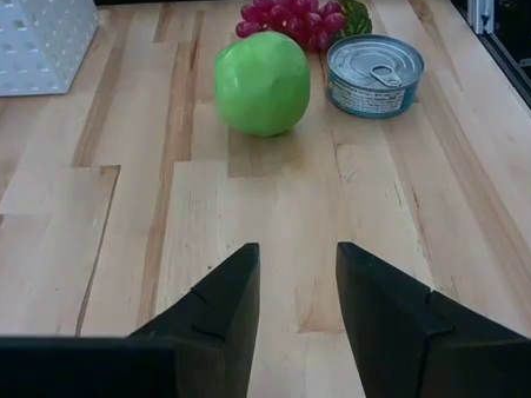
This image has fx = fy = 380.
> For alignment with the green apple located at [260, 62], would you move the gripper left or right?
Left.
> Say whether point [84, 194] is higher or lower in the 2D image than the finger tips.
Higher.
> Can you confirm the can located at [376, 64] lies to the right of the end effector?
Yes.
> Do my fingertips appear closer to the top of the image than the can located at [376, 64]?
No.
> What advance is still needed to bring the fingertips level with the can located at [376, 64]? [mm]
~264 mm.
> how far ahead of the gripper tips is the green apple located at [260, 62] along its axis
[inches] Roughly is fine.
~8 in.
